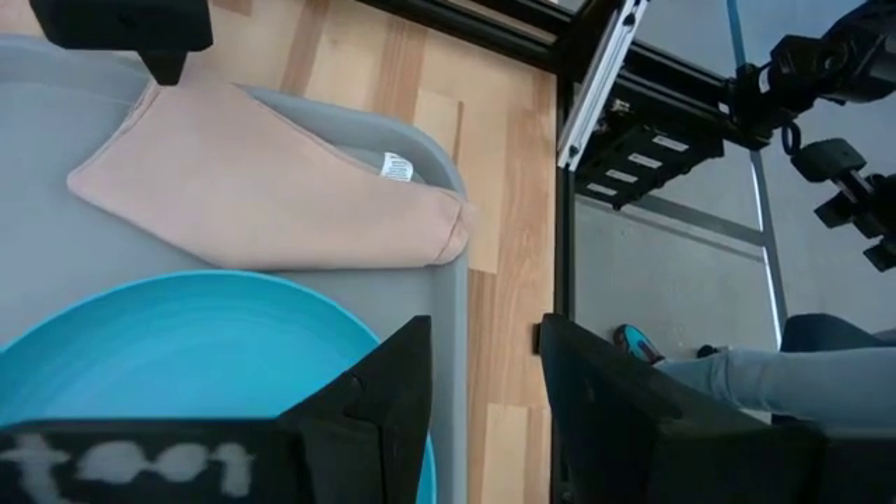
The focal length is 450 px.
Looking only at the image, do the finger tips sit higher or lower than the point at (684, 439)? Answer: Higher.
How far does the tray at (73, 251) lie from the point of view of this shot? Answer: 27.1 cm.
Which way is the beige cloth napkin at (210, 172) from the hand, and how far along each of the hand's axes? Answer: 17.7 cm left, 0.3 cm up and 21.5 cm forward.
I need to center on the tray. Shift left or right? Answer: Left.
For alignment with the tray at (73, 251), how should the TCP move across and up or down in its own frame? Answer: 23.9 cm left and 3.4 cm down.
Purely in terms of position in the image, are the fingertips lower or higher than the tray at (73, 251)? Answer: Lower.
